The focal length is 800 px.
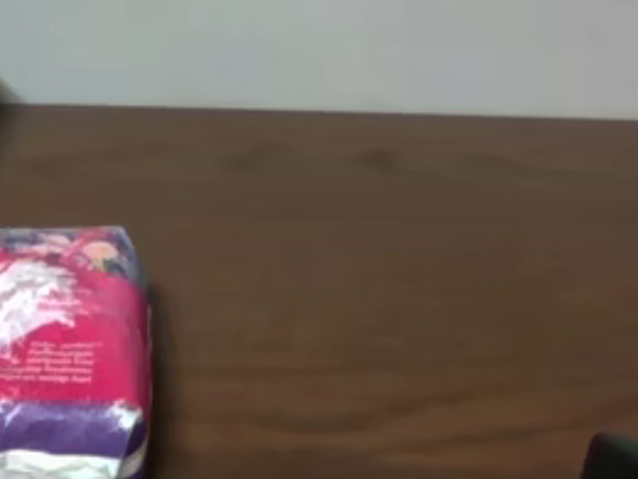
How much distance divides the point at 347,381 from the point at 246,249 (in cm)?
11.3

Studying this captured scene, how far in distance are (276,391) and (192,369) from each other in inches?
1.52

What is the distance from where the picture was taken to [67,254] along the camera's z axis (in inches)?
12.63

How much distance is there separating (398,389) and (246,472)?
0.275ft

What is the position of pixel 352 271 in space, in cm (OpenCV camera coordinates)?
(1.6, 1.7, 43.7)

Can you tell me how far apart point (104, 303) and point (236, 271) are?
0.13 m

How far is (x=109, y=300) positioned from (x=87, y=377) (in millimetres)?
42

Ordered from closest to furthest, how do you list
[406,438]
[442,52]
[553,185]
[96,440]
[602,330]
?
[96,440] → [406,438] → [602,330] → [553,185] → [442,52]

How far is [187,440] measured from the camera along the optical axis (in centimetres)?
32.1

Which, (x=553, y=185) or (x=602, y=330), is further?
(x=553, y=185)

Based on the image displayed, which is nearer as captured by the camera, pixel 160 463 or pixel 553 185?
pixel 160 463

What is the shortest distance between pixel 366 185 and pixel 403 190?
2.3 cm

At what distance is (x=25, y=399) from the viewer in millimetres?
255

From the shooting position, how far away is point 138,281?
329 millimetres

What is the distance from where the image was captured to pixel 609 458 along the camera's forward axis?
9.6cm

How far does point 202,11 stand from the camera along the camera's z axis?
1.832 feet

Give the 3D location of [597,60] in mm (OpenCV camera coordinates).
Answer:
(192, -127, 609)

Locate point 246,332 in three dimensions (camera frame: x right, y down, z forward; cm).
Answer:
(-3.6, 4.5, 38.3)

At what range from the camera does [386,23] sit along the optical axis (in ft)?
1.90

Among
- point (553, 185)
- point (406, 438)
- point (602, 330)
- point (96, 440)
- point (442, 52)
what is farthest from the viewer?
point (442, 52)

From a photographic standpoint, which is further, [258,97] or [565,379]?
[258,97]

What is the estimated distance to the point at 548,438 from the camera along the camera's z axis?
0.35 m

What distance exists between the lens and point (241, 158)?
0.54 m
